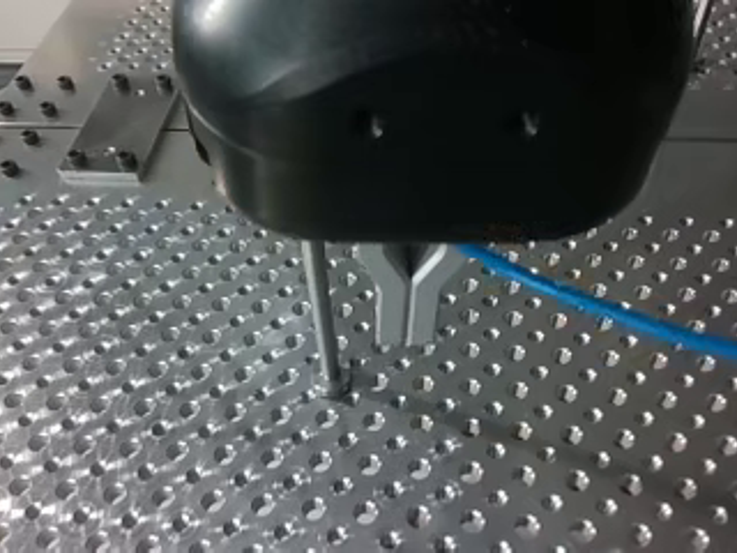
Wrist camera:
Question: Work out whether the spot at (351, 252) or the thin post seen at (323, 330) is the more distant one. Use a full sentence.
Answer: Of the spot at (351, 252) and the thin post seen at (323, 330), the more distant from the viewpoint is the spot at (351, 252).

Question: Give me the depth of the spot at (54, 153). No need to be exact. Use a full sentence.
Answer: The range from the camera to the spot at (54, 153) is 43 centimetres.

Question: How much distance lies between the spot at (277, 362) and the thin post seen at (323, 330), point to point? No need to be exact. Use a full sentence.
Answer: Going straight from the spot at (277, 362) to the thin post seen at (323, 330) covers 5 centimetres.

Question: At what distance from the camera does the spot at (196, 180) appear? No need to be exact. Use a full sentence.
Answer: The spot at (196, 180) lies at roughly 40 centimetres from the camera.

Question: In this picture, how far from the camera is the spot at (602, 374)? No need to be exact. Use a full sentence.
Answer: From the viewpoint of this photo, the spot at (602, 374) is 30 centimetres away.

